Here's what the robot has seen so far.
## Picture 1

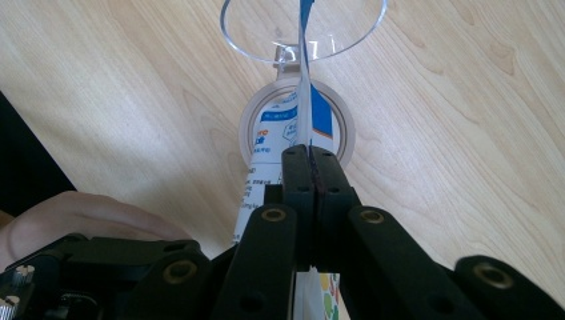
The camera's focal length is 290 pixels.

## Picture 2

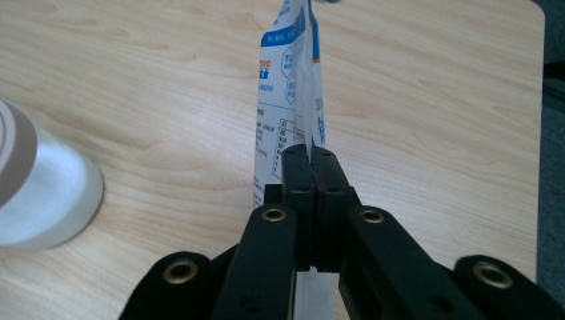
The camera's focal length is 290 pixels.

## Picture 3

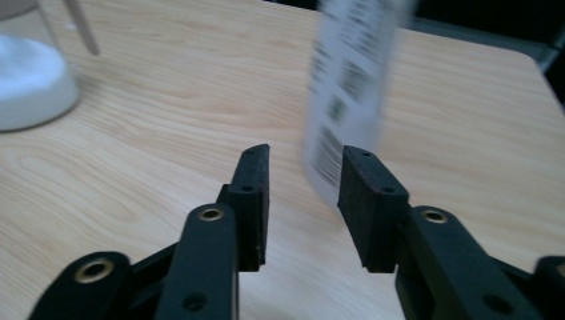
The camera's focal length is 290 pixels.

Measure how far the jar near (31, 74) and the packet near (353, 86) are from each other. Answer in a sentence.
The jar near (31, 74) and the packet near (353, 86) are 220 millimetres apart.

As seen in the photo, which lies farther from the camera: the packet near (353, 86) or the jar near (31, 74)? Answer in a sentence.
Of the two, the packet near (353, 86) and the jar near (31, 74), the farther is the jar.

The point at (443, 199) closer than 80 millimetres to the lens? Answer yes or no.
No

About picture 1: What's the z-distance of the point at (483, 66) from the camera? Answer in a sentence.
The estimated depth of the point at (483, 66) from the camera is 297 millimetres.

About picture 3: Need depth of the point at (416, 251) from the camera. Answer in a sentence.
From the look of it, the point at (416, 251) is 64 millimetres from the camera.

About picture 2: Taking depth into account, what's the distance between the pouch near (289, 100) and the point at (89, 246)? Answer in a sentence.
The segment joining the pouch near (289, 100) and the point at (89, 246) has a length of 193 millimetres.

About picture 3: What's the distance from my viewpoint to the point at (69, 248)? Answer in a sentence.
Seen from the camera, the point at (69, 248) lies at a depth of 148 millimetres.

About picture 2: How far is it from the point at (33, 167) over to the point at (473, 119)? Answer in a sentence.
A string stretched from the point at (33, 167) to the point at (473, 119) would measure 345 millimetres.

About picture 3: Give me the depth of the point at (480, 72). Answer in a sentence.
From the lens, the point at (480, 72) is about 346 millimetres away.

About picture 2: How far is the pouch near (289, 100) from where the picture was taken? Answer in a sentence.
From the lens, the pouch near (289, 100) is about 140 millimetres away.

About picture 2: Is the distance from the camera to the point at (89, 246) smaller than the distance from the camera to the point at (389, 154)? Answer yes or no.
Yes

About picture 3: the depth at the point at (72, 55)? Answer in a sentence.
The point at (72, 55) has a depth from the camera of 311 millimetres.

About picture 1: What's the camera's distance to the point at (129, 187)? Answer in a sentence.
Along the camera's viewing axis, the point at (129, 187) is 279 millimetres out.

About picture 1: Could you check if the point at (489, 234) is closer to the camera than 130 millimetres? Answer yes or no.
No

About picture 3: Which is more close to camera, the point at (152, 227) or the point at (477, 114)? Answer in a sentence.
Comparing the point at (152, 227) with the point at (477, 114), the nearer to the camera is the point at (152, 227).

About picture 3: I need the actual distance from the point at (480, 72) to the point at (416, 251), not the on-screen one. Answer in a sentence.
The real-world distance between the point at (480, 72) and the point at (416, 251) is approximately 373 millimetres.

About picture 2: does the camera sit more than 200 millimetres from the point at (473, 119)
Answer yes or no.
Yes

